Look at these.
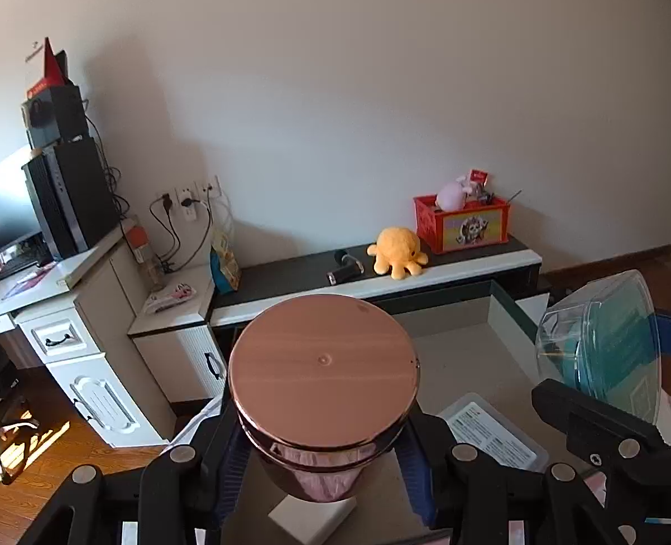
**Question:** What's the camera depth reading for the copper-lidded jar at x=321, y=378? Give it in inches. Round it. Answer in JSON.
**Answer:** {"answer_in": 3}

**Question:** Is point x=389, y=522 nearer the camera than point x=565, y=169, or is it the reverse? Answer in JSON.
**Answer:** {"answer": "point x=389, y=522"}

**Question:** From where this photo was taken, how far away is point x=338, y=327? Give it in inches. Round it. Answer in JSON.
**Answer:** {"answer_in": 3}

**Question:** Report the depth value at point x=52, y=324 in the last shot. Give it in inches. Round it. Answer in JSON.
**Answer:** {"answer_in": 30}

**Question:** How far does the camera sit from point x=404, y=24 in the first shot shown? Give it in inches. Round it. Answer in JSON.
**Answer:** {"answer_in": 41}

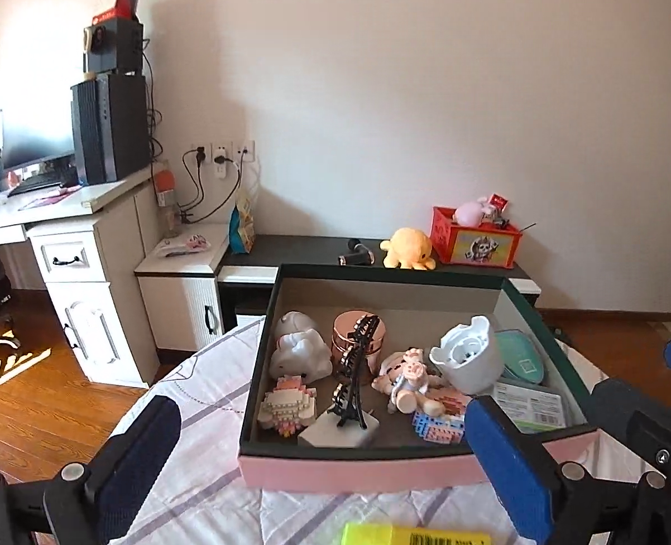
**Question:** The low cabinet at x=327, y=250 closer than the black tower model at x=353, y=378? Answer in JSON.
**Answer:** {"answer": false}

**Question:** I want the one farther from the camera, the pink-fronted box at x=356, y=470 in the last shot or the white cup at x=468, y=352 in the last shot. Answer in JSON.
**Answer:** {"answer": "white cup"}

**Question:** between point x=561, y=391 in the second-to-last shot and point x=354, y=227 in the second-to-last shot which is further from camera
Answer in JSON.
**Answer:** {"answer": "point x=354, y=227 in the second-to-last shot"}

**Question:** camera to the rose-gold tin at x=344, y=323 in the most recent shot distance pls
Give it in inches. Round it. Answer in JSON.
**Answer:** {"answer_in": 12}

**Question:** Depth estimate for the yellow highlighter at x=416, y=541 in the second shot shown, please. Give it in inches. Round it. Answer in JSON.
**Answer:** {"answer_in": 6}

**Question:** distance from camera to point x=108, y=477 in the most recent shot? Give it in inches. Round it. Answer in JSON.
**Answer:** {"answer_in": 2}

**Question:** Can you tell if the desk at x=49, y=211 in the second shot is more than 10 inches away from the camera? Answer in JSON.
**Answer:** {"answer": true}

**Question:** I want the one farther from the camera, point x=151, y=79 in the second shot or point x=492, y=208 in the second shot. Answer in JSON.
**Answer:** {"answer": "point x=492, y=208 in the second shot"}

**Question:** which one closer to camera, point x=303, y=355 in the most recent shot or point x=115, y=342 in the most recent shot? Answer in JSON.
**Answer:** {"answer": "point x=303, y=355 in the most recent shot"}

